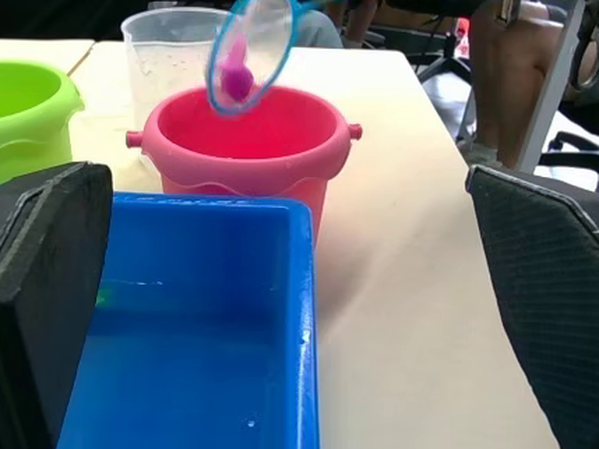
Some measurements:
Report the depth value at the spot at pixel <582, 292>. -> about 0.071 metres
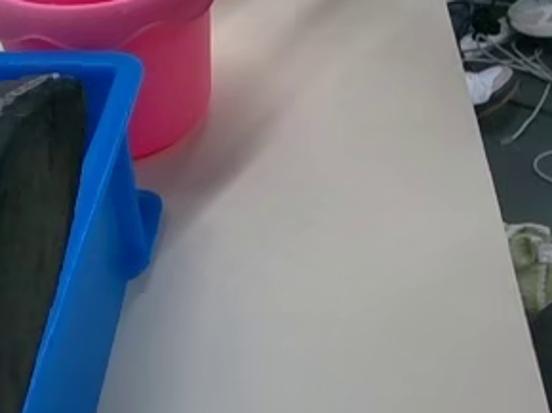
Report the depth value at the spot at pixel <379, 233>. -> about 0.329 metres
